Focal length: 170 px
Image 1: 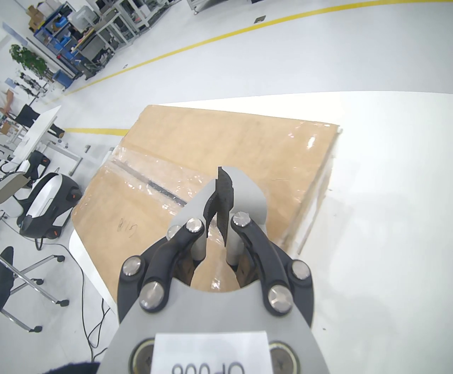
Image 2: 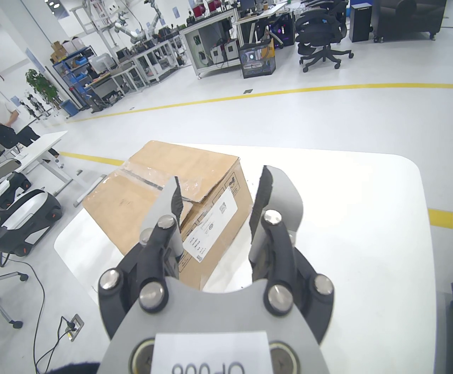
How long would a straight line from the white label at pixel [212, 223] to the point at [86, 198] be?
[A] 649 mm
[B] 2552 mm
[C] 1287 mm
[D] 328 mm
[D]
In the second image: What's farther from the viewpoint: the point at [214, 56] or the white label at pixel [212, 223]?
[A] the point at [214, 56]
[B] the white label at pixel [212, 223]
[A]
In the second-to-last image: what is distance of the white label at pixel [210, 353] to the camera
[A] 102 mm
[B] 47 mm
[B]
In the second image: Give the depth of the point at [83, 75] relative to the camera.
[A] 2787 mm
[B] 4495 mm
[B]
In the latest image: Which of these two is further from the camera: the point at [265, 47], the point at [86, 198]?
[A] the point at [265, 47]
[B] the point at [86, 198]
[A]
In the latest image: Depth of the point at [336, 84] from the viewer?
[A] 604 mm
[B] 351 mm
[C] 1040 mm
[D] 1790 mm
[D]
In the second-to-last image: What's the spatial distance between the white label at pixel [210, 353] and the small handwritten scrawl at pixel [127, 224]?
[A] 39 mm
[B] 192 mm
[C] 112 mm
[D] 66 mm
[B]
